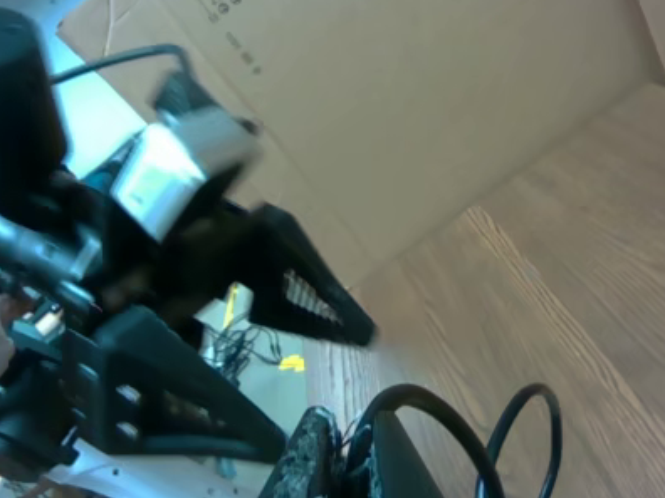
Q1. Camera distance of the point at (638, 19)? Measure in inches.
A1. 35.5

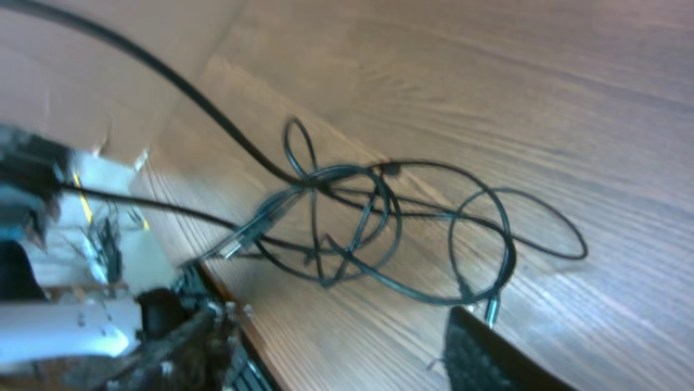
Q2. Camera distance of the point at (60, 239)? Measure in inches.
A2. 107.6

